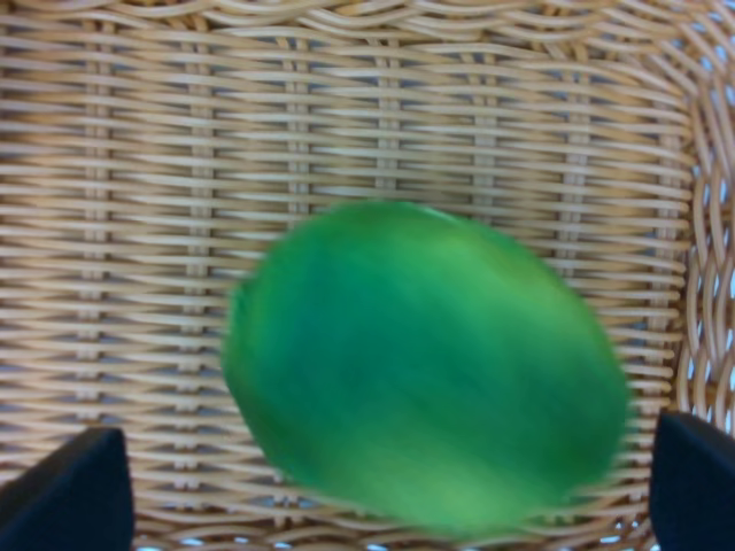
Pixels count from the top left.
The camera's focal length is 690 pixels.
- Which side of the fingers is the light tan basket at x=173, y=171 on, and how far over?
- left by 5.6 cm
- In the tool frame, what's the up-or-down component of the offset to the light tan basket at x=173, y=171 from the tool axis?
- up by 3.0 cm
- how far do the fingers have to go forward to get to the light tan basket at x=173, y=171
- approx. 8.4 cm
